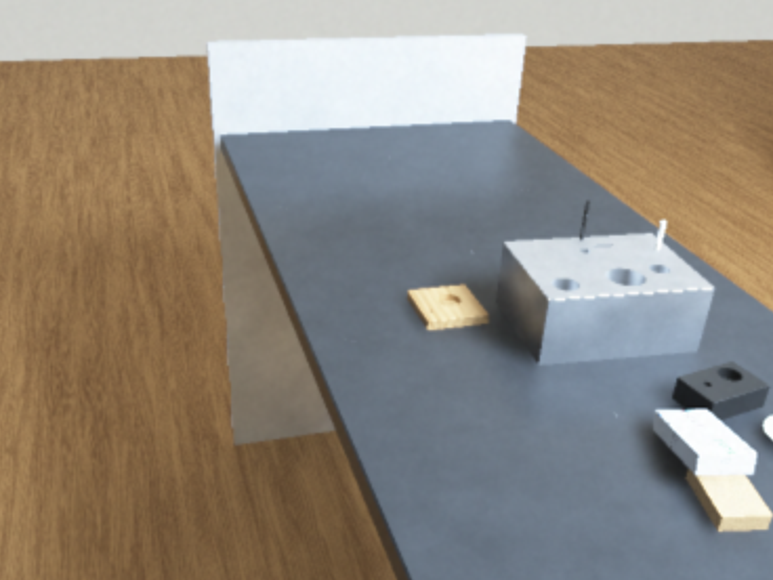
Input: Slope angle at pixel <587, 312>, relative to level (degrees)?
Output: 90 deg
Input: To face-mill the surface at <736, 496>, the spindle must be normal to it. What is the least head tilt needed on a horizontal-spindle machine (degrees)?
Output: 90 deg
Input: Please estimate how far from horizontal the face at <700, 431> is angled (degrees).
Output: 12 deg
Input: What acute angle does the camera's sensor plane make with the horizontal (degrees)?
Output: 62 deg
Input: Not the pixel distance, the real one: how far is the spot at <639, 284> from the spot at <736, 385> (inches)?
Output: 6 inches
